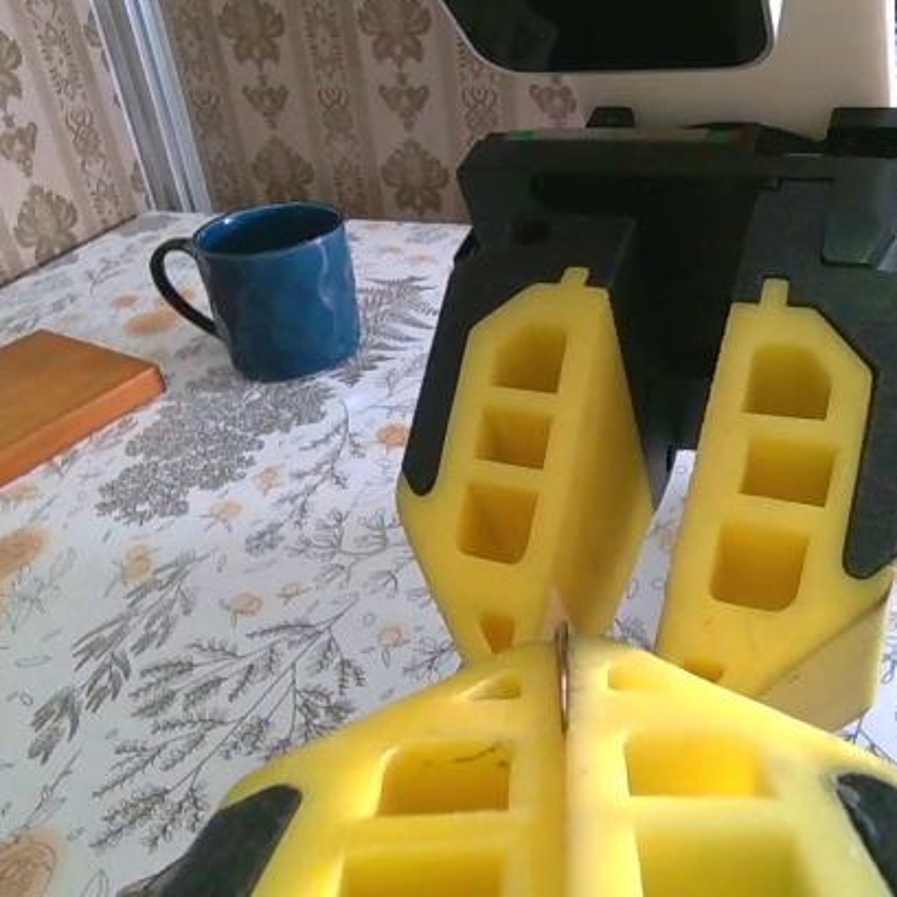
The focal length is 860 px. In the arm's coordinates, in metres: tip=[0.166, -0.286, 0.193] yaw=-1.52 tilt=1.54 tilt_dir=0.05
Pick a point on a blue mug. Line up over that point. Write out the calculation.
Blue mug: at (273, 262)
Where the gripper would land: below the image
Error right in the image: about -0.164 m
Error up in the image: about 0.378 m
Image right, in the arm's axes = (cos(yaw), sin(yaw)) = (cos(-1.52), sin(-1.52)) = (0.051, -0.999)
Image up, in the arm's axes = (-sin(yaw), cos(yaw)) = (0.999, 0.051)
Move = error right * image right + error up * image up = -0.164 * (0.051, -0.999) + 0.378 * (0.999, 0.051) = (0.369, 0.183) m
New position = tip + move = (0.166, -0.286) + (0.369, 0.183) = (0.535, -0.103) m
Distance to move = sqrt(0.369^2 + 0.183^2) = 0.412 m
Already lined up (within 0.02 m)? 0.412 >= 0.02, so no
